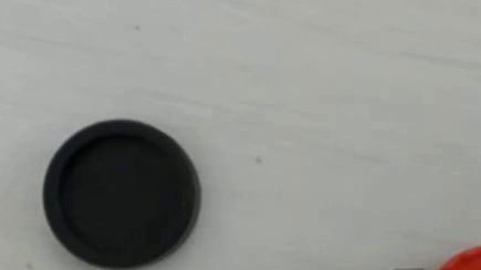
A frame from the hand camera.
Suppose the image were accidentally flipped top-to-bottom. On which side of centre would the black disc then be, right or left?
left

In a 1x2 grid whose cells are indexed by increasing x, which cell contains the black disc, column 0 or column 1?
column 0

